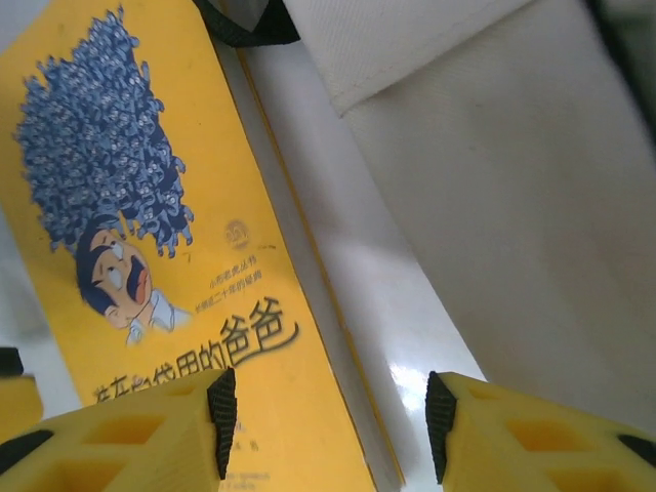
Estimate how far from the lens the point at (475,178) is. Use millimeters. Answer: 92 mm
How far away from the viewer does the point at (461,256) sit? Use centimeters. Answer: 9.8 cm
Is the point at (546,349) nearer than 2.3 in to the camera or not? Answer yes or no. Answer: no
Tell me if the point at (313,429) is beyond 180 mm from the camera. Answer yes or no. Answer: no
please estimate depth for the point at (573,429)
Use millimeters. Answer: 65 mm
